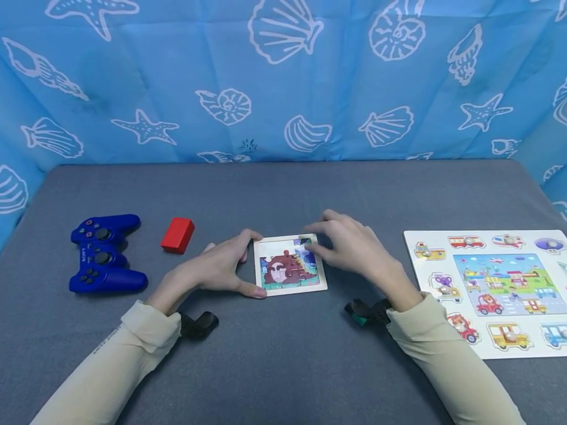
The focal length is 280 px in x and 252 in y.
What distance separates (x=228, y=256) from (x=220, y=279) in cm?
3.7

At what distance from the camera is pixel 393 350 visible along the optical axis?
385 mm

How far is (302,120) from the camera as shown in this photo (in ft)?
1.64

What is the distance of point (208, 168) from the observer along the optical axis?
60.1 centimetres

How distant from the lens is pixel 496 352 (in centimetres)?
37.7

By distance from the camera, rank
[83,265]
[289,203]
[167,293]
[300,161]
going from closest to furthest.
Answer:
[167,293] → [83,265] → [289,203] → [300,161]

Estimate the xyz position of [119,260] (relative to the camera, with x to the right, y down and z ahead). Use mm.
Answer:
(-248, 81, 437)

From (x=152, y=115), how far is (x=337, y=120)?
323 millimetres

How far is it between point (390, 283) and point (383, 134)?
13.19 inches

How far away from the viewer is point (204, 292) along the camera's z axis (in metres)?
0.44

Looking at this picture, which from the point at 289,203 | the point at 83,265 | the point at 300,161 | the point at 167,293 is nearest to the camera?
the point at 167,293

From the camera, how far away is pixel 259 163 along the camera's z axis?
61.2 cm

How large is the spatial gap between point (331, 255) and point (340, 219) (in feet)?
0.20

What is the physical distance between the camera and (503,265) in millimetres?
449

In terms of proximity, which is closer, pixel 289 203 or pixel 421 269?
pixel 421 269

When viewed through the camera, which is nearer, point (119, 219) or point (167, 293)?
point (167, 293)

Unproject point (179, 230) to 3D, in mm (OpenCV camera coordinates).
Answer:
(-171, 33, 473)

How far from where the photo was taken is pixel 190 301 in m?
0.43

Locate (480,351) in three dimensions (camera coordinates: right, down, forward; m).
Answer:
(0.273, 0.215, 0.378)

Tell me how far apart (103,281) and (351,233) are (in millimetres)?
358

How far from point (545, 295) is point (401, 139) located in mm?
373

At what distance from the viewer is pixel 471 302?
0.42 m
